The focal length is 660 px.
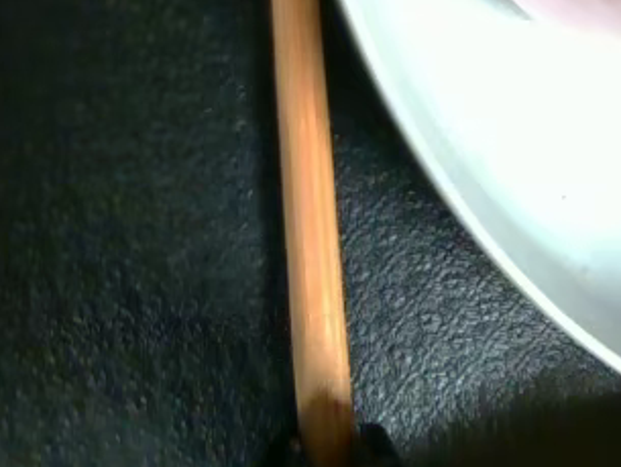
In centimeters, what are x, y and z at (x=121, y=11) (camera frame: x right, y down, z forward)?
(-2.5, -2.9, 8.7)

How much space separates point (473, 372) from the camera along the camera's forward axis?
10.2 centimetres

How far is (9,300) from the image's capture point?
0.301 feet

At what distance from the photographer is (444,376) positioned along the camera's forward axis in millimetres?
102

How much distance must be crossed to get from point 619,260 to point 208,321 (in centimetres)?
6.0

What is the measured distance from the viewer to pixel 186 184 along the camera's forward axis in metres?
0.09

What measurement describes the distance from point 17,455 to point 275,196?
52 millimetres

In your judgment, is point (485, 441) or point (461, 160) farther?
point (485, 441)

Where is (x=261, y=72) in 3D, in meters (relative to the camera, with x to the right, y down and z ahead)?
(-0.007, -0.022, 0.091)

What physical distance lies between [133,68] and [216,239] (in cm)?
2.6

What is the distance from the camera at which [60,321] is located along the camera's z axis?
0.306 ft

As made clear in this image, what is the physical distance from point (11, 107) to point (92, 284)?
0.03 metres

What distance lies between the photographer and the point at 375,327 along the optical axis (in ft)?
0.33

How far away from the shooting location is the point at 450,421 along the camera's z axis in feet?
0.34

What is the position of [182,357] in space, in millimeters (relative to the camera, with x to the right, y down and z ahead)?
(-18, 18, 96)

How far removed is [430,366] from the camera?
101mm

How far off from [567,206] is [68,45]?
0.231 feet

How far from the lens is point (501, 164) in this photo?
0.09 m
